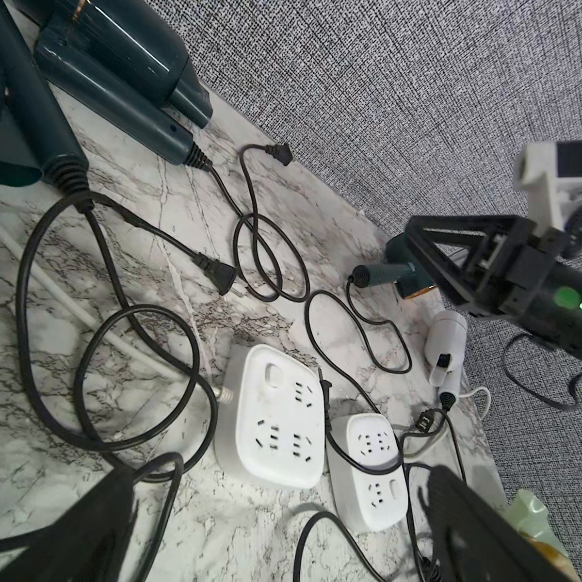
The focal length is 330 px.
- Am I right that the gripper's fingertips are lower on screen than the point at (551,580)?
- No.
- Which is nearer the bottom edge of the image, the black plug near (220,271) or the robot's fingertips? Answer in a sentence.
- The robot's fingertips are closer to the bottom edge than the black plug near (220,271).
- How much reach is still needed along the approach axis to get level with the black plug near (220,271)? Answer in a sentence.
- The black plug near (220,271) is 20.3 cm ahead.
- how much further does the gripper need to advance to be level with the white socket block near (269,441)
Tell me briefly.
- Around 10.6 cm to go.
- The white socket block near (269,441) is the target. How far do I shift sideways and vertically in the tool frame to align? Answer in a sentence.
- Move 0.3 cm to the left and 10.8 cm down.
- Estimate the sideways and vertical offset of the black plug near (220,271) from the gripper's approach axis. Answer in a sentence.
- The in-plane displacement from the gripper axis to the black plug near (220,271) amounts to 4.6 cm to the left and 2.3 cm down.
